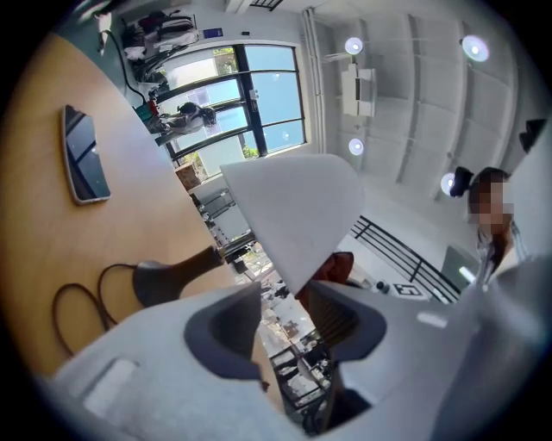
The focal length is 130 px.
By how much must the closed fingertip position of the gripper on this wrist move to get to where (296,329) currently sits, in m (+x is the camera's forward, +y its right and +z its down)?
(4.726, 0.682, 4.943)

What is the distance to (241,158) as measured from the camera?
3.514 meters

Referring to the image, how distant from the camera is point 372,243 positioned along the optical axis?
2555 millimetres

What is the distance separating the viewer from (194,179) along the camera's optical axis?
2728 millimetres

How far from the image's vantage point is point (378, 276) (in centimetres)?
193.5

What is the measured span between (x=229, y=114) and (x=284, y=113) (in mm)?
1654

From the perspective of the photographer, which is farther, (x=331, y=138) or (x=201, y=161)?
(x=331, y=138)

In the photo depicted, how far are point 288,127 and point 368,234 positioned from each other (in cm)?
393.2

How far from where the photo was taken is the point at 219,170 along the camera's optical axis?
3345 mm

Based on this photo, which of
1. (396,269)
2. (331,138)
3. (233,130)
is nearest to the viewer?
(396,269)

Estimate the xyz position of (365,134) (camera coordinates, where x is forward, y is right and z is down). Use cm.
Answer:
(347.8, 285.7, -289.9)

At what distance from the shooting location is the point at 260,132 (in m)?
3.291

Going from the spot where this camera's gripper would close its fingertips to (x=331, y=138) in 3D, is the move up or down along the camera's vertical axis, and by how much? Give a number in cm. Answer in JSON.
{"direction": "up", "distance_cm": 304.1}

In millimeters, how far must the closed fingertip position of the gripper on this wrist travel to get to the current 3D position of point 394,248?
3395

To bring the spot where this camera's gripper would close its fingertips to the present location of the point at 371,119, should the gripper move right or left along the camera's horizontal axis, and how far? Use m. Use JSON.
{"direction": "right", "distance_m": 2.862}

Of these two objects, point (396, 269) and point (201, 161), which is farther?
point (201, 161)

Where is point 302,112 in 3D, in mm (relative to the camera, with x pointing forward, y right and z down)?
(3548, 704, -3576)

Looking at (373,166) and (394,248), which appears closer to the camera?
(394,248)

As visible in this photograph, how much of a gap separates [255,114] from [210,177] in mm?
2120

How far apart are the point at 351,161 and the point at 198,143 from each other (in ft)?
17.026

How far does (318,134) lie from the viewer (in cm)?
397.0

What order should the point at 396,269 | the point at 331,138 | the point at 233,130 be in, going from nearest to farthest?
1. the point at 396,269
2. the point at 233,130
3. the point at 331,138

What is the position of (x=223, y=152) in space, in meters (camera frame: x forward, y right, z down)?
(3.140, -1.562, -1.860)

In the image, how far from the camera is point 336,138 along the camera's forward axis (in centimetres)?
424.1

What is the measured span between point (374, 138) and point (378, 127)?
0.393 meters

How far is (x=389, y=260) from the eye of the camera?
86.63 inches

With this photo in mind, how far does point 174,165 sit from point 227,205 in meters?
1.784
